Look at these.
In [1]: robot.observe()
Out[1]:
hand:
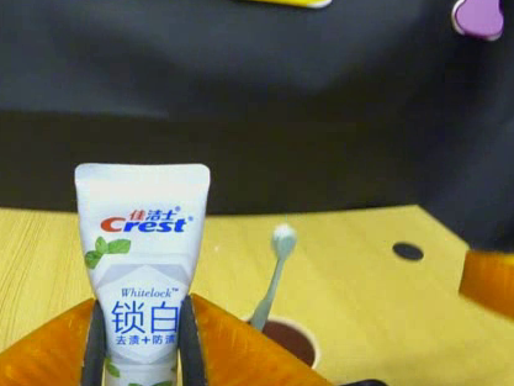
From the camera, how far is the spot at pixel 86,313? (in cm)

13.0 cm

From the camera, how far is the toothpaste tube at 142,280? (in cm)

13.4 cm

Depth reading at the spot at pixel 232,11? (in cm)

43.5 cm

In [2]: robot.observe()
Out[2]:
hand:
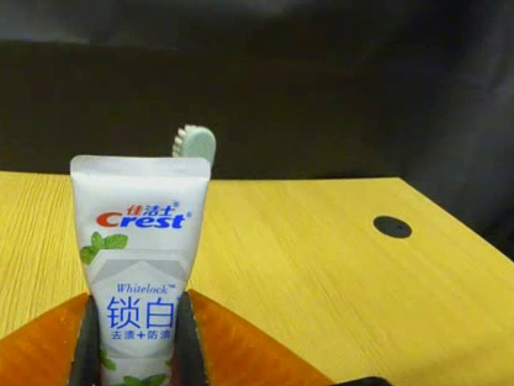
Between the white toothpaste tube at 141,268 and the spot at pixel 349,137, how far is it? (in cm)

42.7 cm

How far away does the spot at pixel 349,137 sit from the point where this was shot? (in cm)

50.3 cm

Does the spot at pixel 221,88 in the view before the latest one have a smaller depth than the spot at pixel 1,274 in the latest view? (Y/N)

N

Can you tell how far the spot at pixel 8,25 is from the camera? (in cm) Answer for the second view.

29.4 cm

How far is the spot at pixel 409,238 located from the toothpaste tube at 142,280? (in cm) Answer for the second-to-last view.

50.2 cm

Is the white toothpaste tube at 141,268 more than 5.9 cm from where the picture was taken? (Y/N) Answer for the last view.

Y

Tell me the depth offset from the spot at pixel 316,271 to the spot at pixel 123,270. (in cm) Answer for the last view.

-21.6 cm

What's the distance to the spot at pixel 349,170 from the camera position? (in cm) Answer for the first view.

59.2 cm

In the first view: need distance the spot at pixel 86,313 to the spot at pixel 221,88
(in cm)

39.5 cm

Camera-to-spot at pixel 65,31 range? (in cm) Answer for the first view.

37.6 cm

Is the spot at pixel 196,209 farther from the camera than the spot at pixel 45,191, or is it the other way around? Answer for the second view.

the spot at pixel 45,191

